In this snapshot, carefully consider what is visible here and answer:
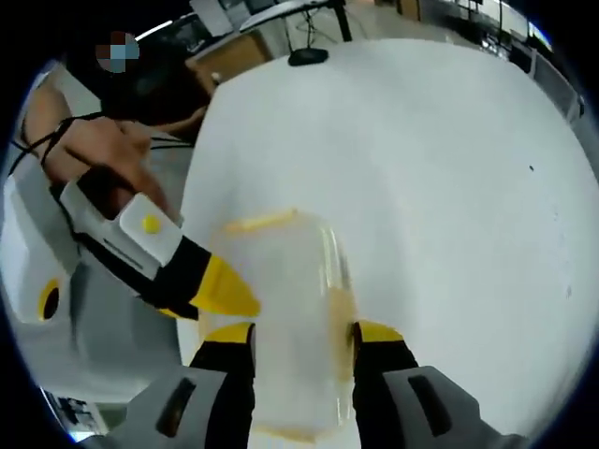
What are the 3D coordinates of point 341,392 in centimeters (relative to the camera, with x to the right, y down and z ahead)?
(3.9, 16.4, 14.6)

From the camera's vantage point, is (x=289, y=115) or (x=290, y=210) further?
(x=289, y=115)

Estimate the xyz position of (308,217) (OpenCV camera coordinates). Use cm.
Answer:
(0.6, -1.3, 21.7)

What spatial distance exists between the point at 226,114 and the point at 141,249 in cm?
39.7

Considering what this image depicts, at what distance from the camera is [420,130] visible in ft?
0.687

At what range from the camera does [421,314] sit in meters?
0.151

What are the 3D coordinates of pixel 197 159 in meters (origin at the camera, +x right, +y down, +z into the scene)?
(-0.200, -0.135, 0.325)

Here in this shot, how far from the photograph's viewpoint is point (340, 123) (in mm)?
248

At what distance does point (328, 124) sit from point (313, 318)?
0.250 metres

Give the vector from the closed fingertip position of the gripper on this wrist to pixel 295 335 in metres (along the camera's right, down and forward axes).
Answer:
(-0.019, 0.051, 0.052)

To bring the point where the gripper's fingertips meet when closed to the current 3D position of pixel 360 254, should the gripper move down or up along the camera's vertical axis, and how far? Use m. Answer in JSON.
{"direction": "up", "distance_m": 0.030}

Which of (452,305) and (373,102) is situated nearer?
(452,305)

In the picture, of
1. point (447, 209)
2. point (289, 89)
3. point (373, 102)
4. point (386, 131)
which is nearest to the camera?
point (447, 209)

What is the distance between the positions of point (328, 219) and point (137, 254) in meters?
0.178

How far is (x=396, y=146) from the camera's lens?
0.213m

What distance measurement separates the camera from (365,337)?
0.080m

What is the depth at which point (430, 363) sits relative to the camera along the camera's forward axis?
130 mm

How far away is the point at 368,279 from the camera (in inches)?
7.03

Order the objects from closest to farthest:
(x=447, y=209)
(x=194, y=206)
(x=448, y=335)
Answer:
1. (x=448, y=335)
2. (x=447, y=209)
3. (x=194, y=206)

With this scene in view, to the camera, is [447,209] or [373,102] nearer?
[447,209]

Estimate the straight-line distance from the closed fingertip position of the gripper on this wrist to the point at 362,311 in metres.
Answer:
0.066

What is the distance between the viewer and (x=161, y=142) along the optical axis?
0.298 m

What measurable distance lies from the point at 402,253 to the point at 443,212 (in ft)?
0.219

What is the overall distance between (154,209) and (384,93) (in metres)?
0.345

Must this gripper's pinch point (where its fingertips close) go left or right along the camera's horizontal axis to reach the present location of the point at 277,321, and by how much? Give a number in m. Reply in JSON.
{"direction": "left", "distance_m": 0.037}

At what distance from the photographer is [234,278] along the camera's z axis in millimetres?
93

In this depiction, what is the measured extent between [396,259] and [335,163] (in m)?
0.132
